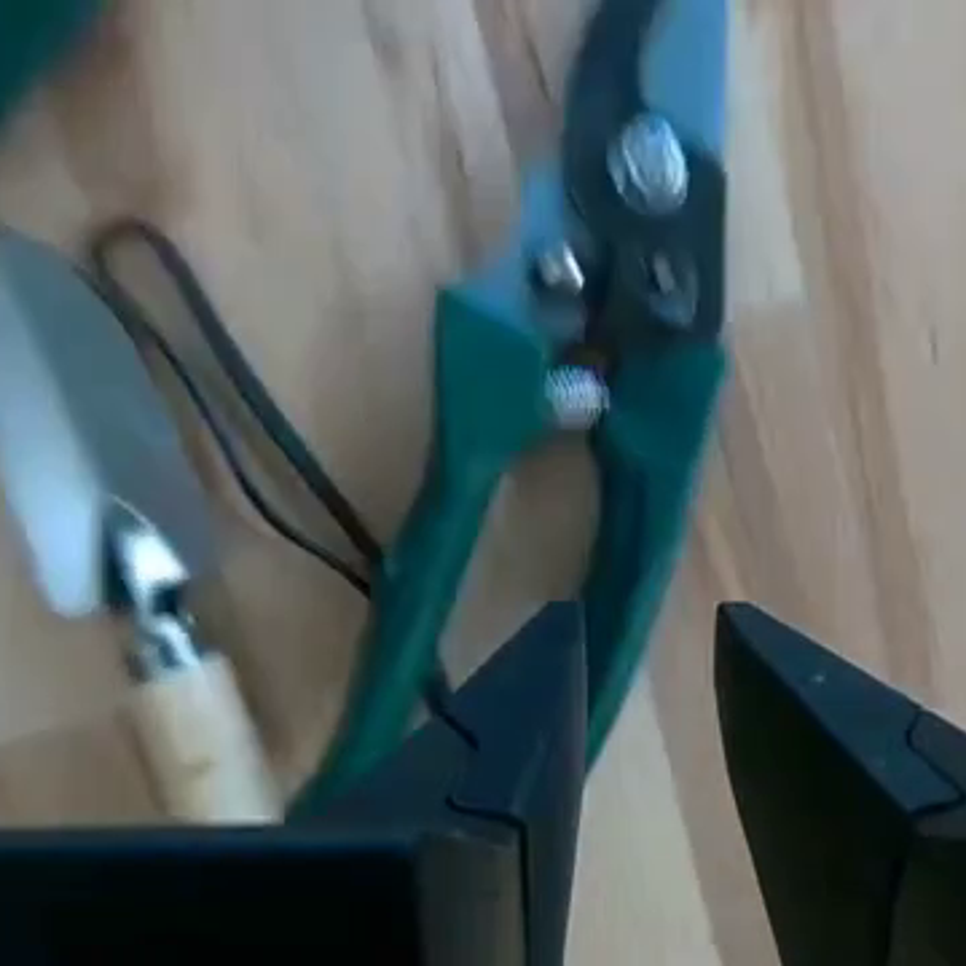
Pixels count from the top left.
the narrow trowel blade at 68,457 left or right of hand:
Left.
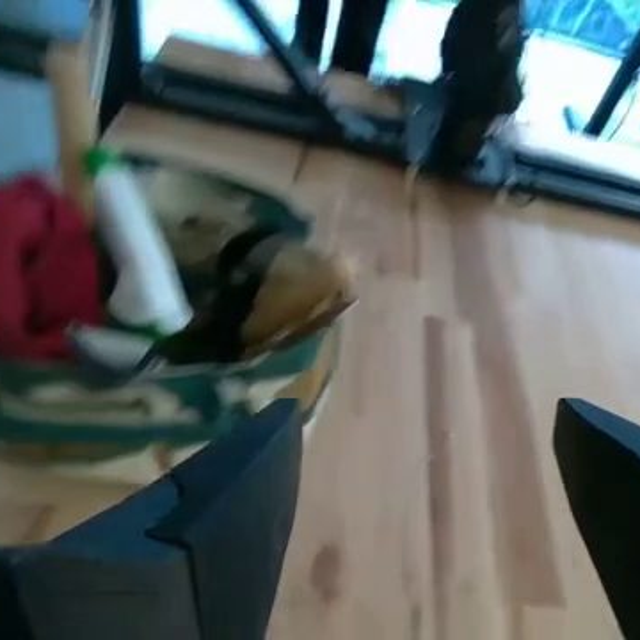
the red cloth at 27,267 left or right of hand:
Left.
